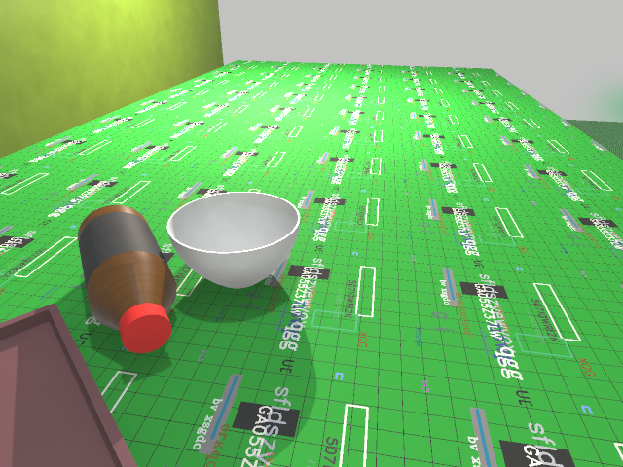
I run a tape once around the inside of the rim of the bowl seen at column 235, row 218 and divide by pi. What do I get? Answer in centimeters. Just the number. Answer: 10.4
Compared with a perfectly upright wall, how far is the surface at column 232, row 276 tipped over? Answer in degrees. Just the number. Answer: 29
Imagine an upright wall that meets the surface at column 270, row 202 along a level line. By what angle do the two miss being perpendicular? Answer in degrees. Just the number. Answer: 82
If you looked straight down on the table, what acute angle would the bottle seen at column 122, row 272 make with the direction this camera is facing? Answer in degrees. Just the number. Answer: 30
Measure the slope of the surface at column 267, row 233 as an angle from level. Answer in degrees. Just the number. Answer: 55
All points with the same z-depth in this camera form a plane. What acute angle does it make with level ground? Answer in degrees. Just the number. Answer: 60
